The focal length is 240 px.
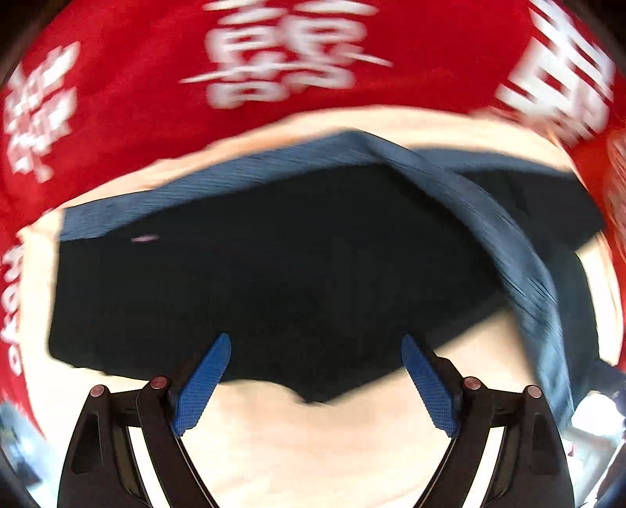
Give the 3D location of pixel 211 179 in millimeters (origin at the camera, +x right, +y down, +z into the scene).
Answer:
(-94, -79, 197)

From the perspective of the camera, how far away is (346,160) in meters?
0.204

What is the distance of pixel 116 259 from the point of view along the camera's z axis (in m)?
0.186

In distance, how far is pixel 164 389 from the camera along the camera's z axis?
6.7 centimetres

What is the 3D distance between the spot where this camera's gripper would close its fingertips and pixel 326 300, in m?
0.052

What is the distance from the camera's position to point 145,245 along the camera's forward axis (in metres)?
0.190

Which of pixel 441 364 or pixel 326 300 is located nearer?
pixel 441 364

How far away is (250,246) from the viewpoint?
0.191m

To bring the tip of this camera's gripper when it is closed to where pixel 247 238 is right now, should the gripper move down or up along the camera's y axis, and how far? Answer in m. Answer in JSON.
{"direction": "up", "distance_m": 0.057}

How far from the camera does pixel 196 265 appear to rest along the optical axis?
0.187 metres

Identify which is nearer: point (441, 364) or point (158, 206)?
point (441, 364)

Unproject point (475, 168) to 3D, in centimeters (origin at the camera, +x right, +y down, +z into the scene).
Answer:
(17.1, -10.3, 19.7)

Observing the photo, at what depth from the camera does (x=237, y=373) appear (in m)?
0.170

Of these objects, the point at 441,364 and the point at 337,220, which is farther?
the point at 337,220

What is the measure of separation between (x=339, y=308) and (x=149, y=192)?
0.209 meters

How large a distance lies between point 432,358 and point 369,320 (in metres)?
0.090

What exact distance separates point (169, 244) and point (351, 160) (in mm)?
184

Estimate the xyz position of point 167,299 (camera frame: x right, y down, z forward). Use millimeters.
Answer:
(-127, 29, 181)

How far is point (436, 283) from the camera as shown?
176 mm

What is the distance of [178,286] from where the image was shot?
0.184 meters

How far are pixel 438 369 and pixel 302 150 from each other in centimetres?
20.1

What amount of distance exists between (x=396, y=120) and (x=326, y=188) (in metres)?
0.124

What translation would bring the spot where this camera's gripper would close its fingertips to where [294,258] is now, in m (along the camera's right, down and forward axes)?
(-0.015, -0.040, 0.058)

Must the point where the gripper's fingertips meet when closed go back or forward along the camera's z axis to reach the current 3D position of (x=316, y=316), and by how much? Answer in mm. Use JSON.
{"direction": "forward", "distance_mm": 48}

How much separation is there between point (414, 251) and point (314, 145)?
0.425 feet
